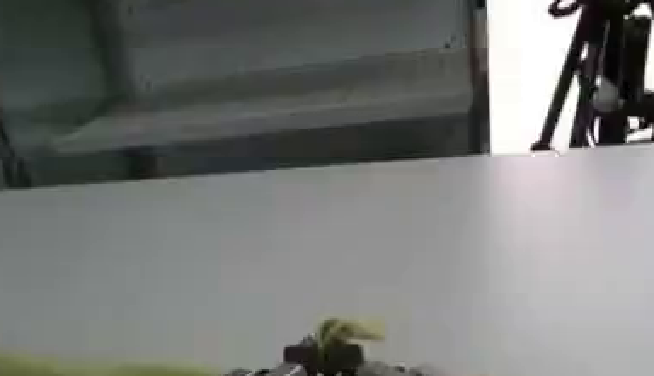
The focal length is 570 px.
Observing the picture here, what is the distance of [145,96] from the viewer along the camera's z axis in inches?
58.93

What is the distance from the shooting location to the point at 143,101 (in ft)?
4.716

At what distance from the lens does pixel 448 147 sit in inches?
55.00

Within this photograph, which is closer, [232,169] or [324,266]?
[324,266]

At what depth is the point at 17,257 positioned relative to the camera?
512 mm

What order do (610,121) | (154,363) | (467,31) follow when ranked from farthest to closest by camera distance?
1. (467,31)
2. (610,121)
3. (154,363)

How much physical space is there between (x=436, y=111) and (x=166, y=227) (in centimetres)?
63.2

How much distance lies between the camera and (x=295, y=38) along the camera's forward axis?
1.410m

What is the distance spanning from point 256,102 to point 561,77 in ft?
2.152

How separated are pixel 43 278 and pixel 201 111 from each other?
0.806 m

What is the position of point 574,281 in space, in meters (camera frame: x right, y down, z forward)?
(0.151, 0.057, 0.343)

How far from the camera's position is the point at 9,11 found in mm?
1186

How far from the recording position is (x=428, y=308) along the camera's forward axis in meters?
0.342

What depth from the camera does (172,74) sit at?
4.976ft

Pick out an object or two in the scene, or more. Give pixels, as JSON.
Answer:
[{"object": "small green tuft", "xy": [339, 330]}]

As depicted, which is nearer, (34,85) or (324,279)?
(324,279)

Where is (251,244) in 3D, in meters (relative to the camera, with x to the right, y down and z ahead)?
(-0.062, 0.046, 0.460)

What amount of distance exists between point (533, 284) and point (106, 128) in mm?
1130
